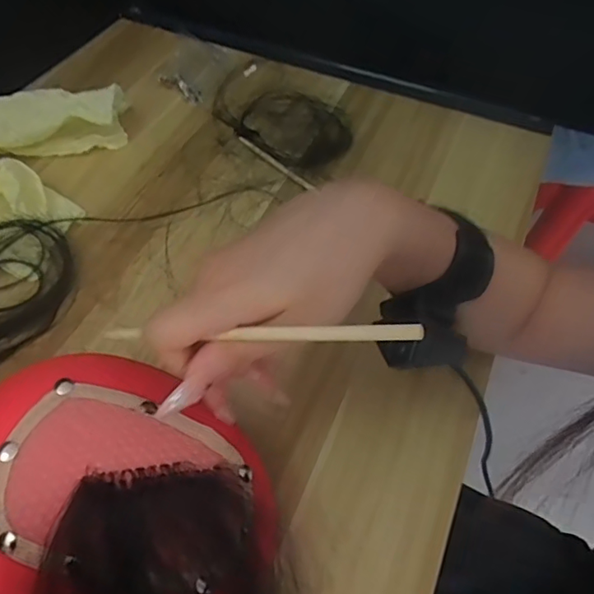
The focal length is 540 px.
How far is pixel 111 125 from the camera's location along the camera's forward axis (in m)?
0.543

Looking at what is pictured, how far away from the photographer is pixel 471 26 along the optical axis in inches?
18.87

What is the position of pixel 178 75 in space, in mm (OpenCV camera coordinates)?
(-146, -275, 663)

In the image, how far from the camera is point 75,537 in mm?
245

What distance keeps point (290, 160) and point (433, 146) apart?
0.495 ft

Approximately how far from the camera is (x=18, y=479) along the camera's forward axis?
0.251 metres

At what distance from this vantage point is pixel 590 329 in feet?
1.149

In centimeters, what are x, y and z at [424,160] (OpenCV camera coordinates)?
(13.4, -14.3, 56.2)

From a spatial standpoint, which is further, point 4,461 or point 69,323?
point 69,323

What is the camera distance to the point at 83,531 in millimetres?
247

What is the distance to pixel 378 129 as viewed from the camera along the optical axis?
58.3 cm

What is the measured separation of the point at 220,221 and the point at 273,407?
0.213 metres

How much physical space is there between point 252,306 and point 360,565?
0.702 ft

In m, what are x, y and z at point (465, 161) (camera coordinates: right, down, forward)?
(0.178, -0.143, 0.565)

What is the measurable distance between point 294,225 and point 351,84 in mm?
471

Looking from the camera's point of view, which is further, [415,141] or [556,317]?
[415,141]

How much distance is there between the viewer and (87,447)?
0.261 meters

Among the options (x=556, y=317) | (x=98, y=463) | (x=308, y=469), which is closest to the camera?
(x=98, y=463)

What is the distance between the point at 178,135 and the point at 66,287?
217mm

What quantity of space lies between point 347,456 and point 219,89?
45.9cm

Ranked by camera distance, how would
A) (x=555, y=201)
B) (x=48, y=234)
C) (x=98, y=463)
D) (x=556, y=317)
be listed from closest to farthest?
(x=98, y=463), (x=556, y=317), (x=48, y=234), (x=555, y=201)

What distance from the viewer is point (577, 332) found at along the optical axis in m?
0.354
